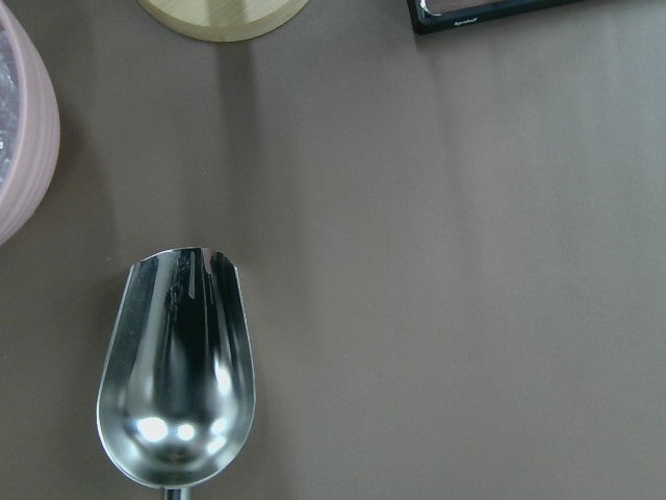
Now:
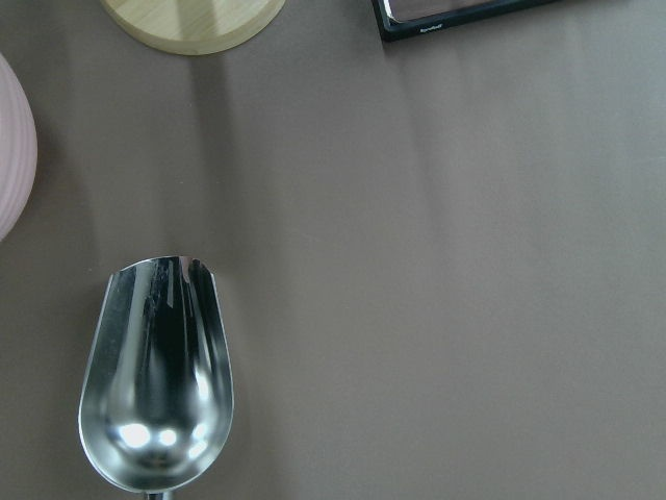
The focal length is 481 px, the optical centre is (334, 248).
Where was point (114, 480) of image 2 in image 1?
[132, 474]
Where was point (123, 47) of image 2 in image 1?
[149, 31]
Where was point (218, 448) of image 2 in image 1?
[237, 444]
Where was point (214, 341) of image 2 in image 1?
[236, 334]
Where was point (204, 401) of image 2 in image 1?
[224, 395]
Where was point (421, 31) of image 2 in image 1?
[455, 24]
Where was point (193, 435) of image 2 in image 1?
[211, 431]
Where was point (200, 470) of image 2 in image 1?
[219, 466]
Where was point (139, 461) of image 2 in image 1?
[157, 456]
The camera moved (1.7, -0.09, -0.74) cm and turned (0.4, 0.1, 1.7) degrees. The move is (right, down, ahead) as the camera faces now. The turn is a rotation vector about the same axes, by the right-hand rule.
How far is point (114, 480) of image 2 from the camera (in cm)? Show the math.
In image 1: (132, 474)
Lens distortion: small
Without the rotation = (132, 474) rotated by (-0.4, -0.1, -1.7) degrees = (137, 484)
Parallax in x = 137 - 114 = 23 px
Pixels from centre = 137 - 334 = -197 px
Depth = (focal length * move right - pixels from centre * move ahead) / parallax = (481 * 1.7 - (-197) * (-0.74)) / 23 = (817.7 - 145.78) / 23 = 671.92 / 23 = 29.2 cm
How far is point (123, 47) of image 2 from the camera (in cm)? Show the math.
In image 1: (149, 31)
Lens distortion: small
Without the rotation = (149, 31) rotated by (-0.4, -0.1, -1.7) degrees = (142, 40)
Parallax in x = 142 - 123 = 19 px
Pixels from centre = 142 - 334 = -192 px
Depth = (focal length * move right - pixels from centre * move ahead) / parallax = (481 * 1.7 - (-192) * (-0.74)) / 19 = (817.7 - 142.08) / 19 = 675.62 / 19 = 35.6 cm
